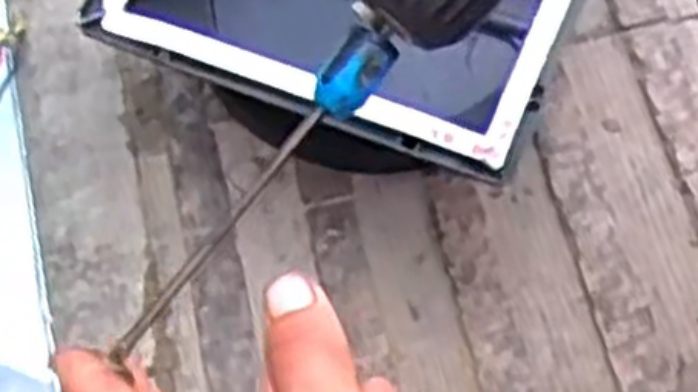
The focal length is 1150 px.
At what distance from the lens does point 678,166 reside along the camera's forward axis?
57.3cm

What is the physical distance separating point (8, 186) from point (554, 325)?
0.291 meters

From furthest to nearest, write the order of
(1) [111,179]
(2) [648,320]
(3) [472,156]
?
(1) [111,179], (2) [648,320], (3) [472,156]

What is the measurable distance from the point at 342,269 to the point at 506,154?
11.4cm

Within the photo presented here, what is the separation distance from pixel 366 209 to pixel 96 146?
15.2 centimetres

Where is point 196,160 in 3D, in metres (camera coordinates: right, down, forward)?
(-0.079, -0.018, 0.593)

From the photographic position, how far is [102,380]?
1.013ft

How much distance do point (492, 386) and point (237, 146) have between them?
17.8 centimetres

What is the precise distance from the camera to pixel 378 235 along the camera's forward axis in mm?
572

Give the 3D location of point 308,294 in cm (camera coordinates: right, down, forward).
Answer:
(-1.0, 2.5, 29.0)

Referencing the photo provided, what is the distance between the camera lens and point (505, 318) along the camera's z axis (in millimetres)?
546

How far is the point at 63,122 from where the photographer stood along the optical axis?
62.5 centimetres

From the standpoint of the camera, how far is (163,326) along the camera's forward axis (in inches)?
22.11

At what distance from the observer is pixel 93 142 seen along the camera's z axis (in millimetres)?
615

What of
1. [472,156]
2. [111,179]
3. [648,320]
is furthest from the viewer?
[111,179]

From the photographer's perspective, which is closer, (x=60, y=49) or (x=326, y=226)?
(x=326, y=226)

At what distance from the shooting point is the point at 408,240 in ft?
1.865

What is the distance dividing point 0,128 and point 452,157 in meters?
0.256

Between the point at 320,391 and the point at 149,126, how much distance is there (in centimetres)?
37.4

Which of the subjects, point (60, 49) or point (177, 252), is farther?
point (60, 49)

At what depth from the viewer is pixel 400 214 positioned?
22.56 inches

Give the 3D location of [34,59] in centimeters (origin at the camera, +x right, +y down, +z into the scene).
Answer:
(-17.9, -7.8, 64.8)
